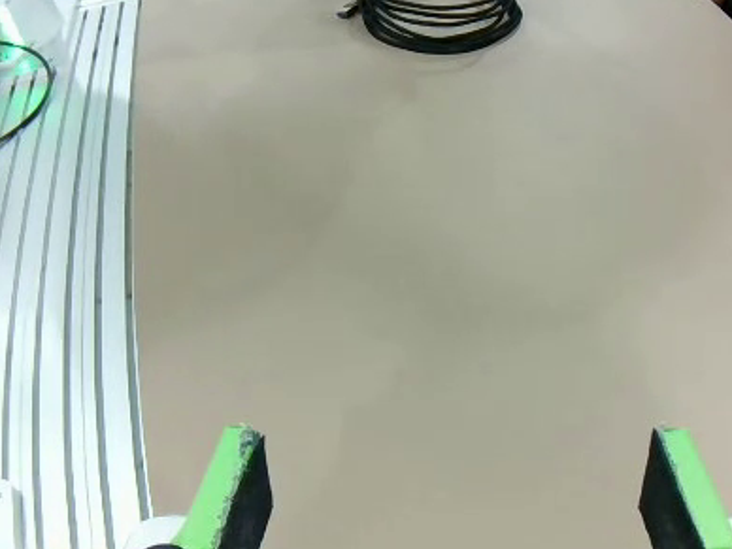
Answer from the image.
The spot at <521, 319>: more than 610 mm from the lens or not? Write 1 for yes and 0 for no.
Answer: 0
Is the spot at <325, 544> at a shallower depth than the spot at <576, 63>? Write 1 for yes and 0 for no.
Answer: 1
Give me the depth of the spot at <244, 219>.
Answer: 448 mm
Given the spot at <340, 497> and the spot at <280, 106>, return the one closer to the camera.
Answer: the spot at <340, 497>
